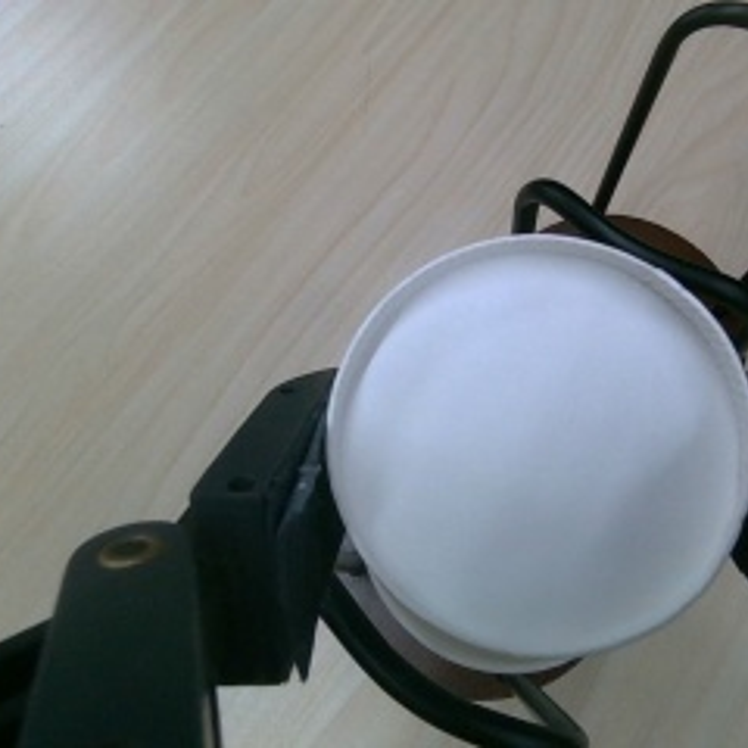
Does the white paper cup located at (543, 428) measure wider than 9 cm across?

No

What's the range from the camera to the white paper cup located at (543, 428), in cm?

Maybe 8.3 cm.

